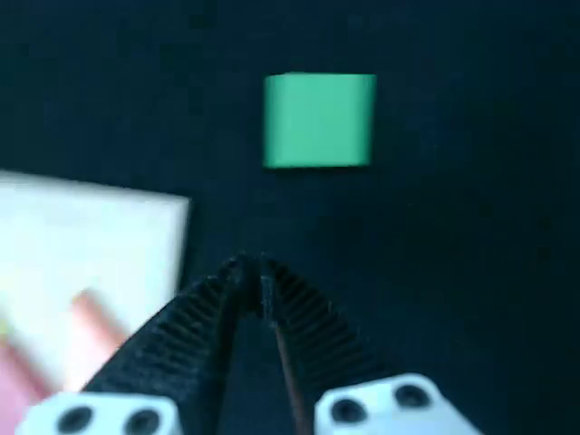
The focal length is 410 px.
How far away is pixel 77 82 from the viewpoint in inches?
6.59

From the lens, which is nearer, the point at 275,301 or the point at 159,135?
the point at 275,301

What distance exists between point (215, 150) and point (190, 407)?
0.362ft

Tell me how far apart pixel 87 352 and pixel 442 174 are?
0.532ft

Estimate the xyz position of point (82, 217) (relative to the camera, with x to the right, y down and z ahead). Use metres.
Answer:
(-0.082, 0.002, 0.167)

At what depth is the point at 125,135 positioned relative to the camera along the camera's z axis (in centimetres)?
16.8

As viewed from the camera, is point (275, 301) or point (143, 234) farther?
point (143, 234)

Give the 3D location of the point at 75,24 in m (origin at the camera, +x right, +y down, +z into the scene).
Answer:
(-0.085, -0.076, 0.167)

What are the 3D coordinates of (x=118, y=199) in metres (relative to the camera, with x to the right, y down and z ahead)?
(-0.067, -0.005, 0.167)

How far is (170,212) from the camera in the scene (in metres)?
0.168

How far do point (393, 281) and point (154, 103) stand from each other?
0.122 meters

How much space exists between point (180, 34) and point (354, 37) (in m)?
0.071

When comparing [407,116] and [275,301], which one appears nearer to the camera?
[275,301]

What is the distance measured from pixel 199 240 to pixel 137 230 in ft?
0.083

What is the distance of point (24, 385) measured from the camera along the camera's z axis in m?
0.164

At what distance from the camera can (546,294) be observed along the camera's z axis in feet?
0.565

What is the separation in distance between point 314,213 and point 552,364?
0.118 meters

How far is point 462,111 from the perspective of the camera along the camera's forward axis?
17.1 cm

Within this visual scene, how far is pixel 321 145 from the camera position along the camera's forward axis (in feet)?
0.528

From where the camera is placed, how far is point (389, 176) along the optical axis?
17.0 centimetres

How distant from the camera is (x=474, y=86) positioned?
0.171 metres
